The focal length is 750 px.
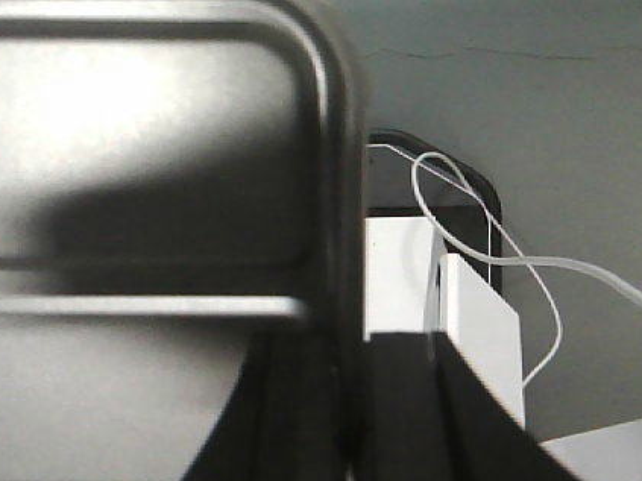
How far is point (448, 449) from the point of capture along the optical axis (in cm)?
9.2

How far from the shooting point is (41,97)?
4.67 inches

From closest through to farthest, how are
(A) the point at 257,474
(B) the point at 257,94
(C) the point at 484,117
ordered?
(A) the point at 257,474 < (B) the point at 257,94 < (C) the point at 484,117

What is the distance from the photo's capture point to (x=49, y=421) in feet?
0.478

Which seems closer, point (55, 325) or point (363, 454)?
point (363, 454)

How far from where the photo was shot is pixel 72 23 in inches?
4.37

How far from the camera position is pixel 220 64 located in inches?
4.41

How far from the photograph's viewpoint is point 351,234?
116mm

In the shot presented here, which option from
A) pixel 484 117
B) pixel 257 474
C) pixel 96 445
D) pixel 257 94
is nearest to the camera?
pixel 257 474

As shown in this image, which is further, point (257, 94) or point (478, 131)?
point (478, 131)

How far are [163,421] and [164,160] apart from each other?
0.052 meters

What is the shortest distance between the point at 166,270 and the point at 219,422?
0.124ft

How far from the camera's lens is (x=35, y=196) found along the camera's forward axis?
0.411 ft

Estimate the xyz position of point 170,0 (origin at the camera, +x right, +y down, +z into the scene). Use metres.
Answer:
(-0.022, -0.034, 0.106)

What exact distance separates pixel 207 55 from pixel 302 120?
0.017m

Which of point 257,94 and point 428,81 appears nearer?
point 257,94

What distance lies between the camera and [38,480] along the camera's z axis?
0.502 ft

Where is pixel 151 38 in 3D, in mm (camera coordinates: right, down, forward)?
(-26, -31, 112)

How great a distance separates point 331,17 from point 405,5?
2.787ft

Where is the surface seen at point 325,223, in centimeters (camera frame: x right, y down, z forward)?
(0.1, -0.3, 11.8)

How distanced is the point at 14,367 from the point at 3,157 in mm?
41

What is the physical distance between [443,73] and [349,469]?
0.882 metres

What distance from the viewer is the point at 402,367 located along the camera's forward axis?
0.107 m
